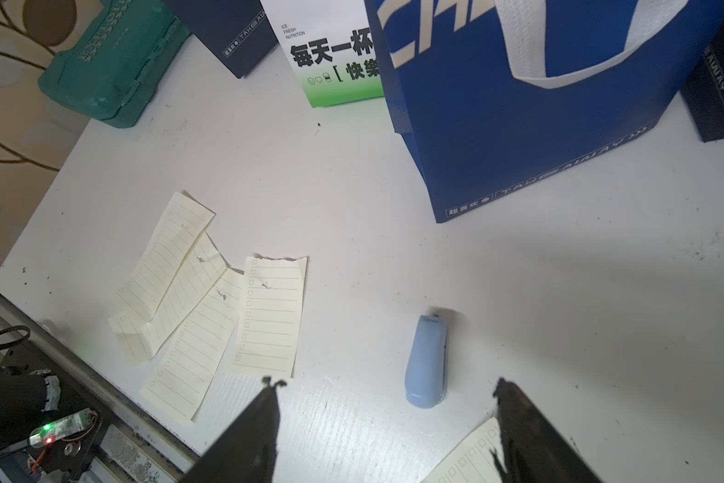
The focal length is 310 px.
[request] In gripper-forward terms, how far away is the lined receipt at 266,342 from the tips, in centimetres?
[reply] Approximately 16.1 cm.
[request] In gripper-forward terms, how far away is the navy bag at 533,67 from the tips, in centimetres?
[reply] Approximately 13.5 cm.
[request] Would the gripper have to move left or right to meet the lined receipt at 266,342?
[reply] The answer is left.
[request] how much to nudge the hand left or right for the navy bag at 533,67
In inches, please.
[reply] Should be 3.3 in right.
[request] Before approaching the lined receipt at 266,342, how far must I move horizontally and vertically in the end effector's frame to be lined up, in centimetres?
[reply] The gripper should go 11.6 cm left and 14.1 cm down.
